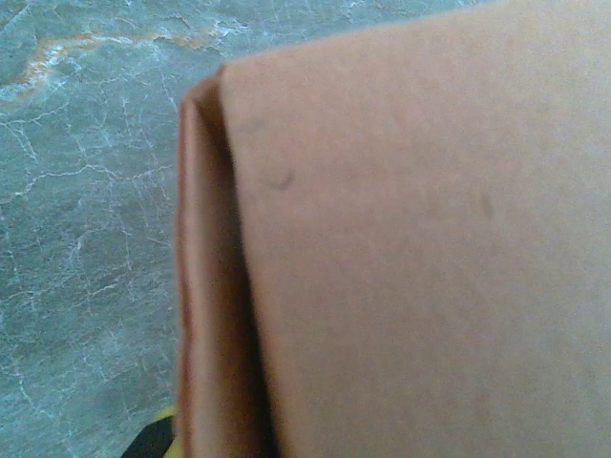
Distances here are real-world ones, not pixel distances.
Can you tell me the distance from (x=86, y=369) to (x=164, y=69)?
0.124m

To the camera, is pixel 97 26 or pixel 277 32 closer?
pixel 97 26

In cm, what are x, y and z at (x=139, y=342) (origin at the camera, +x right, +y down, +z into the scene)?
(-6.6, 4.6, 15.2)

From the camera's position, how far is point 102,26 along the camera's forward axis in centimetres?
14.3

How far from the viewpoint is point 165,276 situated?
159mm

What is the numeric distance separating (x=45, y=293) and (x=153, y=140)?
7.0cm

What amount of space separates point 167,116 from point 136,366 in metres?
0.105

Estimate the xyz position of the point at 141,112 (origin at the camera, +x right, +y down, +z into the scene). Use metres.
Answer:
(-0.065, -0.048, 0.152)

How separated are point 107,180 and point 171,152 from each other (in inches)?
1.14

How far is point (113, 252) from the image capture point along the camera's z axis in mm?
145

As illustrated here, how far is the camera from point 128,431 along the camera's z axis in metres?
0.149

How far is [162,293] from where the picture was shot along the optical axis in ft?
0.519

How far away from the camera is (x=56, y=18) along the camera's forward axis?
0.133m

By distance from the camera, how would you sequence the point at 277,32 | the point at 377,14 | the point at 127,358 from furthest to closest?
the point at 377,14, the point at 277,32, the point at 127,358

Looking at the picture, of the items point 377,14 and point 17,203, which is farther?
point 377,14

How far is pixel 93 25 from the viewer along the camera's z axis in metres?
0.141

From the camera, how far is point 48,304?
131mm

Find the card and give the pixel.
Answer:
(410,238)
